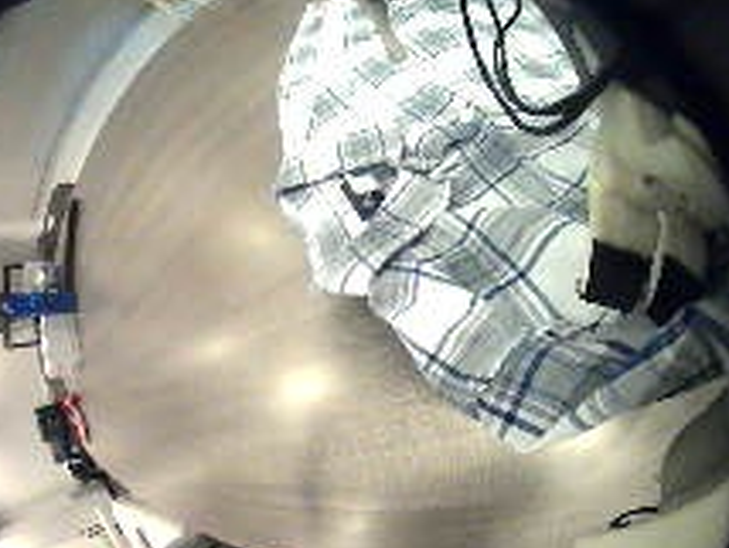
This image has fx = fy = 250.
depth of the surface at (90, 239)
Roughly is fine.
44 cm
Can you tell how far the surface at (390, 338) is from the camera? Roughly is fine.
18 cm
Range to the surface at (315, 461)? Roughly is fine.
18 cm
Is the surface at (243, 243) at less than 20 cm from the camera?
No
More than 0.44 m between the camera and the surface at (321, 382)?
No
